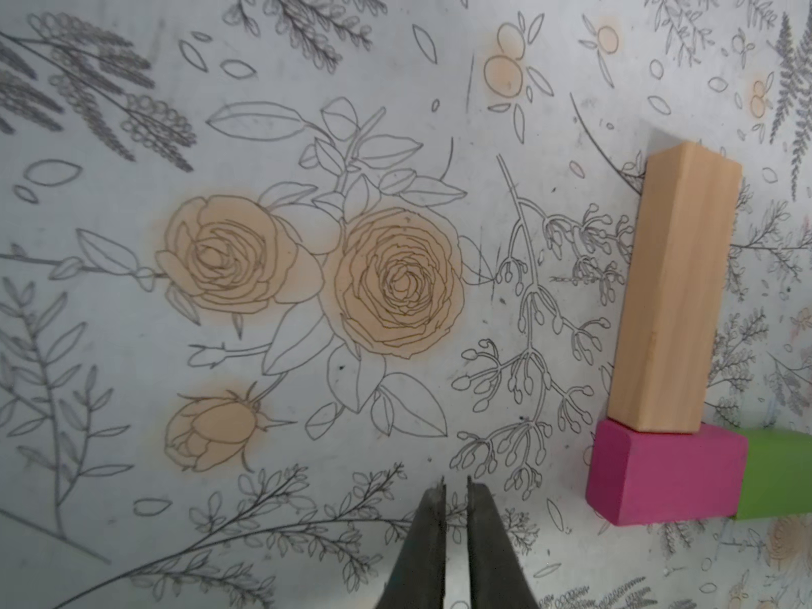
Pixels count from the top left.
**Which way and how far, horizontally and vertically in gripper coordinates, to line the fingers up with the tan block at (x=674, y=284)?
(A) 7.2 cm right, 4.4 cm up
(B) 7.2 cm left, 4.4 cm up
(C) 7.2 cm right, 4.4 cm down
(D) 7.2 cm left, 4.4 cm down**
A

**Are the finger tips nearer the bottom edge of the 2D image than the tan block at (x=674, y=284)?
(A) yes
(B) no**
A

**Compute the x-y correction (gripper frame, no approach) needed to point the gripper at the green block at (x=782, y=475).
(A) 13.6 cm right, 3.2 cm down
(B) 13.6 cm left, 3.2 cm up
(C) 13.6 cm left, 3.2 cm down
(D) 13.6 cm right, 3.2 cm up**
A

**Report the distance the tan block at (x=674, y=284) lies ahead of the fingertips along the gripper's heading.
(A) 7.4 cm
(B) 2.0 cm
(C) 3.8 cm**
C

